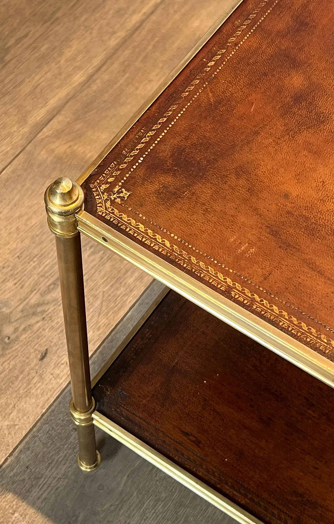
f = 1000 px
Tell me how wide the cylindrical brass column at column 74, row 309 is. Use cm. 2.1
open gripper how much for the brass corner finial at column 63, row 206 in cm? 3.3
Camera-to-brass corner finial at column 63, row 206 range in cm? 90.0
